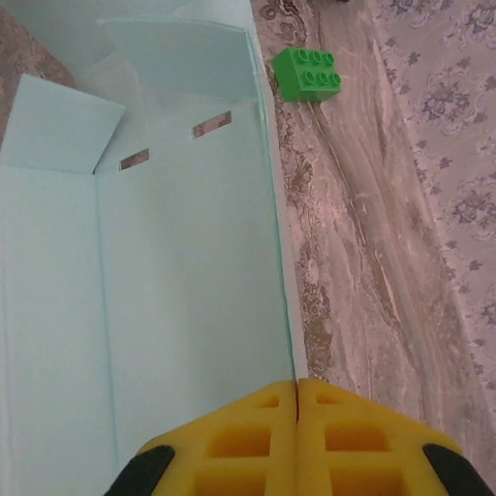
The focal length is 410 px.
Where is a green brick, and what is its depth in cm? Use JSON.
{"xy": [306, 74], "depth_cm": 28.0}
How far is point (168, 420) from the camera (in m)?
0.15
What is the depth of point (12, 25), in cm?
17.7
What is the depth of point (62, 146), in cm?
16.9
